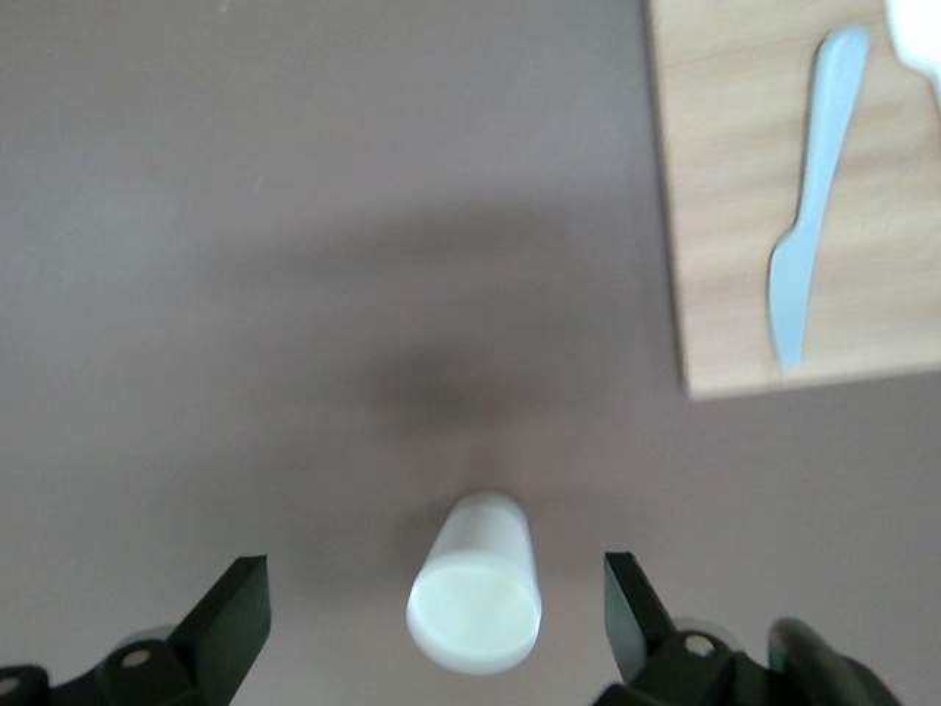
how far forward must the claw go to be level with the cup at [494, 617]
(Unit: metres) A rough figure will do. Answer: 0.15
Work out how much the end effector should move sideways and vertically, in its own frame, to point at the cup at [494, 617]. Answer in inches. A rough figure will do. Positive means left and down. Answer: (-1, 4)
